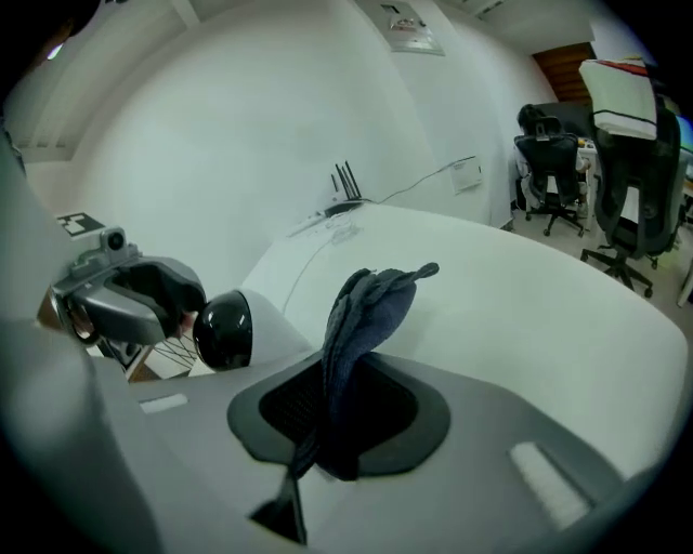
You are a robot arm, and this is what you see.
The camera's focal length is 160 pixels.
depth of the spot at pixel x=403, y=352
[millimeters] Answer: Depth: 133 millimeters.
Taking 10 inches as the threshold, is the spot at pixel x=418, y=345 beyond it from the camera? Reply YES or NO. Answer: NO
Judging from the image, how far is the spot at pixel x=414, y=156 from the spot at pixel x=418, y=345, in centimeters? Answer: Around 106.2 centimeters, point to point.
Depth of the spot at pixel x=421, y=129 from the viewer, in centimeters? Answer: Depth: 70.1 centimeters.
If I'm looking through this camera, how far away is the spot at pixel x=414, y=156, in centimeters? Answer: Roughly 79.5 centimeters.
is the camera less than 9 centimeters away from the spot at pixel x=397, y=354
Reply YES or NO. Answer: NO
